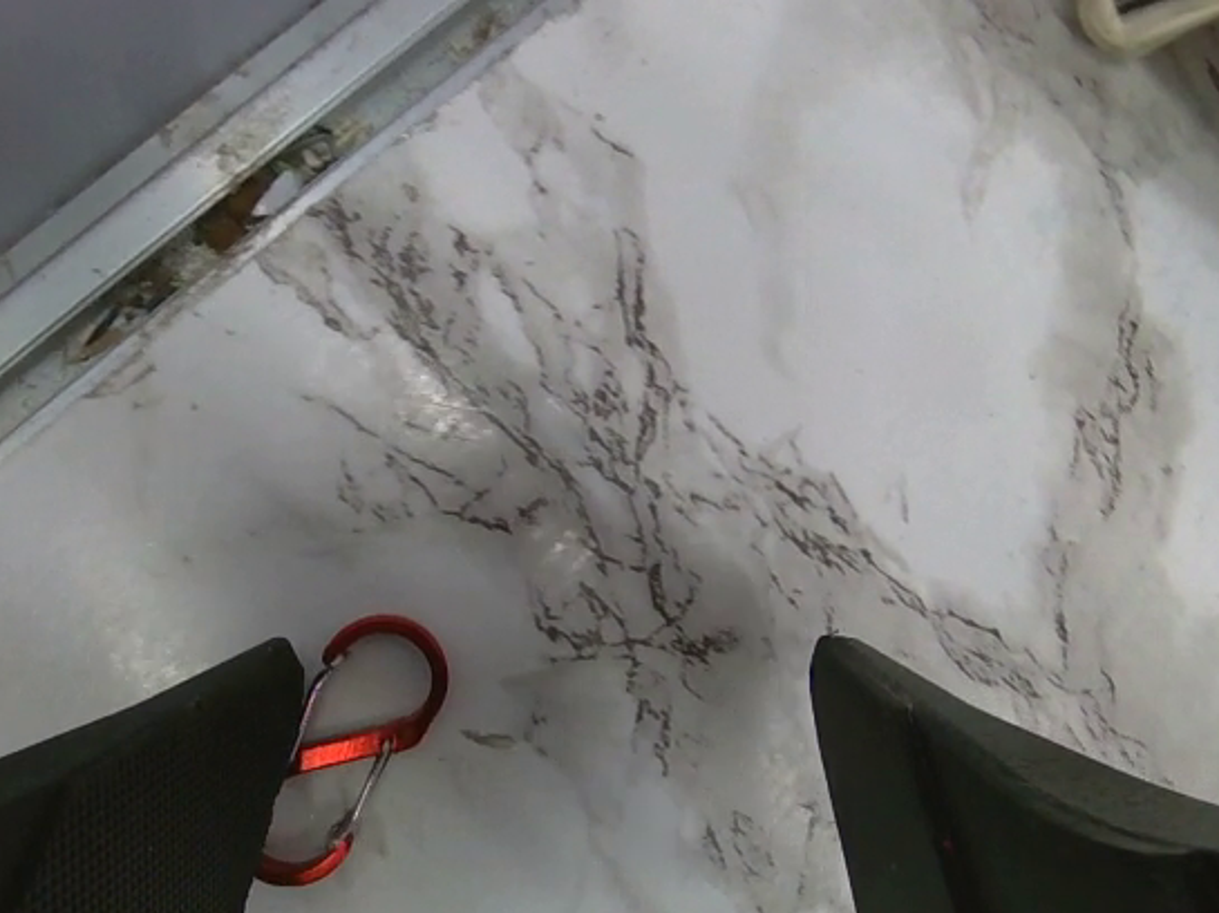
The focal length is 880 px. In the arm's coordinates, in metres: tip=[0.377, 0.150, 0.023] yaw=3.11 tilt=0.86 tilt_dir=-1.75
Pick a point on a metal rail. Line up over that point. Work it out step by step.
Metal rail: pixel (166, 202)
Spot straight below the gripper: (549, 649)
Offset right in the picture ≈ -0.070 m
Offset up in the picture ≈ 0.083 m
Picture right, in the arm's axes = (cos(yaw), sin(yaw)) = (cos(3.11), sin(3.11)) = (-1.000, 0.032)
Picture up, in the arm's axes = (-sin(yaw), cos(yaw)) = (-0.032, -1.000)
Move = offset right × picture right + offset up × picture up = -0.070 × (-1.000, 0.032) + 0.083 × (-0.032, -1.000) = (0.067, -0.085) m
New position = tip + move = (0.377, 0.150) + (0.067, -0.085) = (0.444, 0.065) m
Length of the move = √(0.067² + (-0.085)²) = 0.108 m
Already lined up (within 0.02 m)? 0.108 ≥ 0.02, so no
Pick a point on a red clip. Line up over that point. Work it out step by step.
Red clip: pixel (350, 739)
Spot straight below the gripper: (549, 649)
Offset right in the picture ≈ -0.036 m
Offset up in the picture ≈ -0.015 m
Picture right, in the arm's axes = (cos(yaw), sin(yaw)) = (cos(3.11), sin(3.11)) = (-1.000, 0.032)
Picture up, in the arm's axes = (-sin(yaw), cos(yaw)) = (-0.032, -1.000)
Move = offset right × picture right + offset up × picture up = -0.036 × (-1.000, 0.032) + (-0.015) × (-0.032, -1.000) = (0.036, 0.014) m
New position = tip + move = (0.377, 0.150) + (0.036, 0.014) = (0.413, 0.164) m
Length of the move = √(0.036² + 0.014²) = 0.039 m
Already lined up (within 0.02 m)? 0.039 ≥ 0.02, so no
